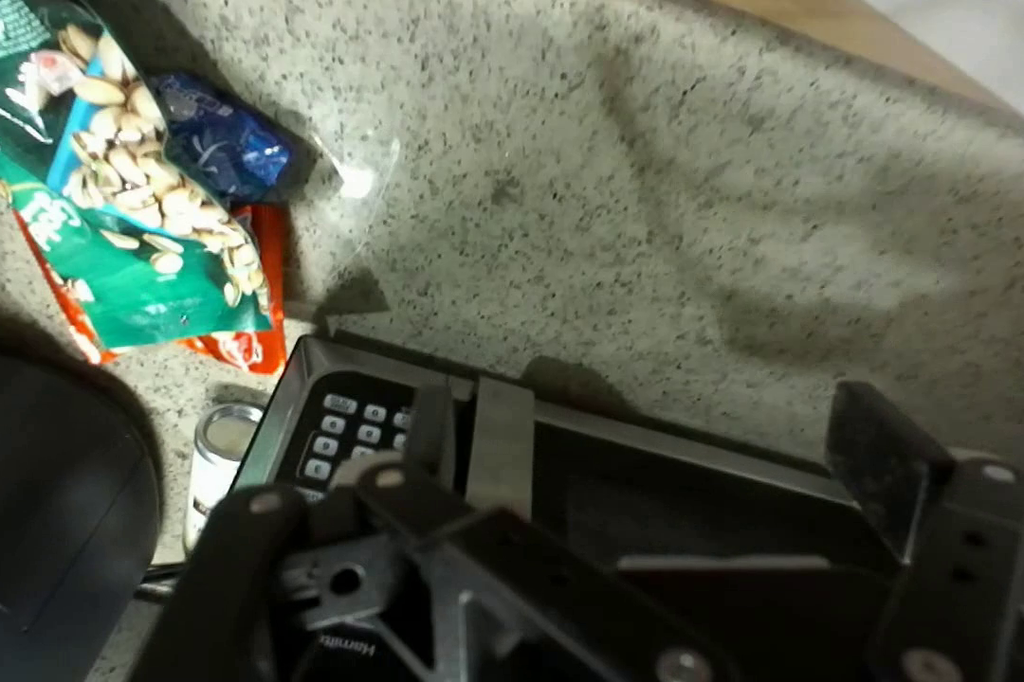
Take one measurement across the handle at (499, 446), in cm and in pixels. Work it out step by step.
Real span ≈ 3.1 cm
Edges: (471, 443), (533, 451)
Apparent span = √((533 − 471)² + (451 − 443)²) = 63 px
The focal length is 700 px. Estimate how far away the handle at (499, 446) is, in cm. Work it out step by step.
Distance from the camera = focal length × real span / apparent span = 700 × 3.1 / 63 = 34.4 cm
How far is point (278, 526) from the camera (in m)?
0.100
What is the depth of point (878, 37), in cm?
32.3
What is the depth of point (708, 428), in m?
0.479
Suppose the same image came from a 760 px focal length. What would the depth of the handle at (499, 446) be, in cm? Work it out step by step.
Distance from the camera = focal length × real span / apparent span = 760 × 3.1 / 63 = 37.4 cm
